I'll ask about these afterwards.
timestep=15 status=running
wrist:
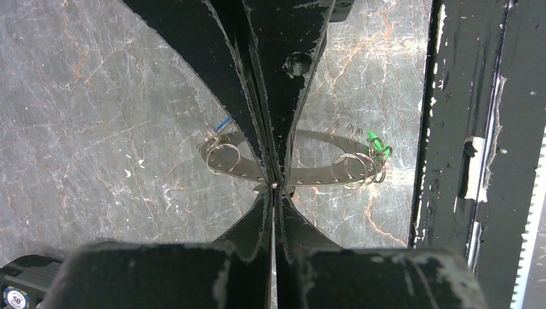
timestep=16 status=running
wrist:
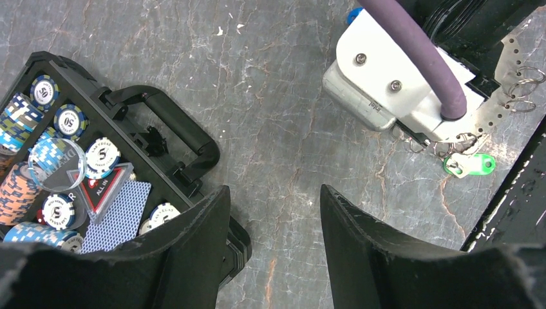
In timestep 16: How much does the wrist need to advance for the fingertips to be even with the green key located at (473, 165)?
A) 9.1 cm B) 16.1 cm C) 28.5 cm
A) 9.1 cm
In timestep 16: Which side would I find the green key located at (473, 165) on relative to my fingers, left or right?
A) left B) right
B) right
